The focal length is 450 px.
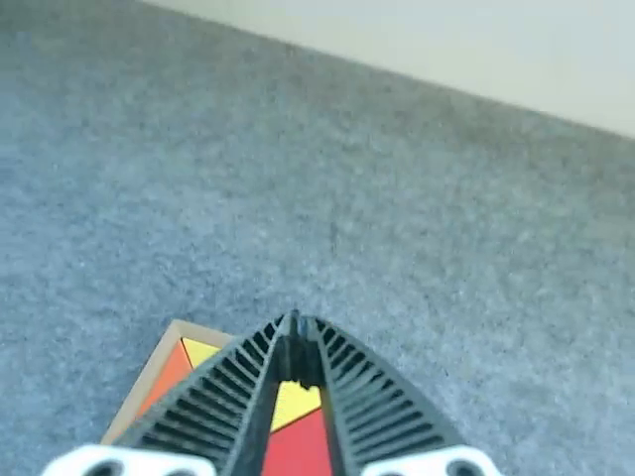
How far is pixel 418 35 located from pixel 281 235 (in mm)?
275

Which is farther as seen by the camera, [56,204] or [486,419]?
[56,204]

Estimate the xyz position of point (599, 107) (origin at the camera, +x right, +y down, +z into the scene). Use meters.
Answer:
(0.278, -0.122, 0.438)

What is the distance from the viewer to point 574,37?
40.7 cm

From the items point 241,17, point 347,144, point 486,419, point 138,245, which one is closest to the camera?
point 486,419

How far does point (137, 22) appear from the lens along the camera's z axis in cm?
52.3

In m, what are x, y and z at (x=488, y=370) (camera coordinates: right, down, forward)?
(0.104, 0.081, 0.268)

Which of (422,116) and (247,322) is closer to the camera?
(247,322)

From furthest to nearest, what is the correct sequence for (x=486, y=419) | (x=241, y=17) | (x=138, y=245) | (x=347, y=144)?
1. (x=241, y=17)
2. (x=347, y=144)
3. (x=138, y=245)
4. (x=486, y=419)

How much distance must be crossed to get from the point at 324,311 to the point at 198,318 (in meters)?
0.078

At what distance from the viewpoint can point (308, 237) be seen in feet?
1.069

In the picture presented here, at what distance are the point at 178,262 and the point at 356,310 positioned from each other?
0.411ft

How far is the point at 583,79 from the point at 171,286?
414 millimetres

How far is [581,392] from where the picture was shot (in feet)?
0.861

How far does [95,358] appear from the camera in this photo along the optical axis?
25.7 cm

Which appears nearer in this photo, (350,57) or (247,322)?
(247,322)

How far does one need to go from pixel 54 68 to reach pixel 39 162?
0.141 meters

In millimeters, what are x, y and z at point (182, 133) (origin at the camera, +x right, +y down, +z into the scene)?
(-114, -87, 395)

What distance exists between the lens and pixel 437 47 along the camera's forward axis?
1.509 ft

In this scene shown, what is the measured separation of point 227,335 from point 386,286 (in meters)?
0.108

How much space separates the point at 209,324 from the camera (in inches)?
10.88

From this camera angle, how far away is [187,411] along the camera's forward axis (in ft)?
0.291

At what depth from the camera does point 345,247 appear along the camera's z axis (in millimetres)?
321
